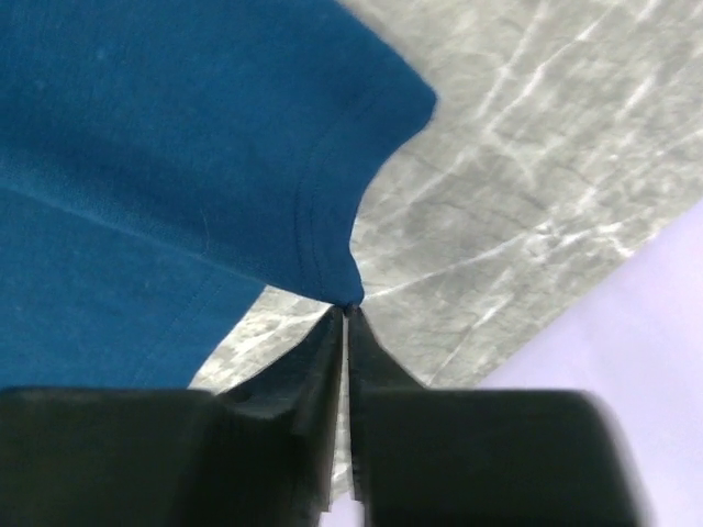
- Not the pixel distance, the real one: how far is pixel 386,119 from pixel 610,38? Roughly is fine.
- About 0.10 m.
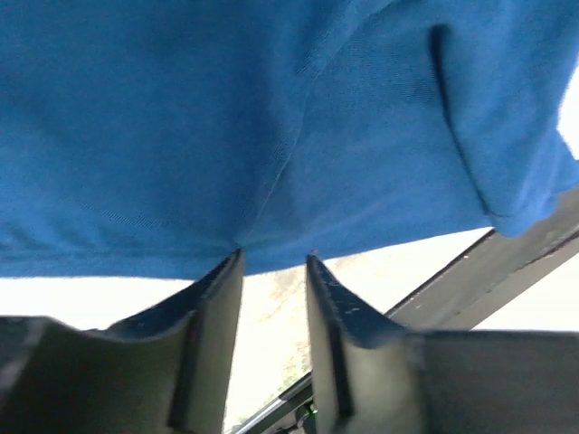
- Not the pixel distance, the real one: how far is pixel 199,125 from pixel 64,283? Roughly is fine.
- About 0.09 m.
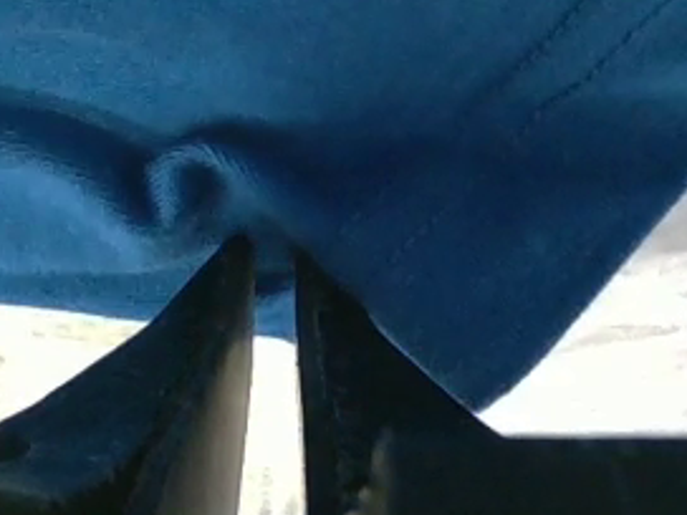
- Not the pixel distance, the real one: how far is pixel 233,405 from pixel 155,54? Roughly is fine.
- About 0.05 m.
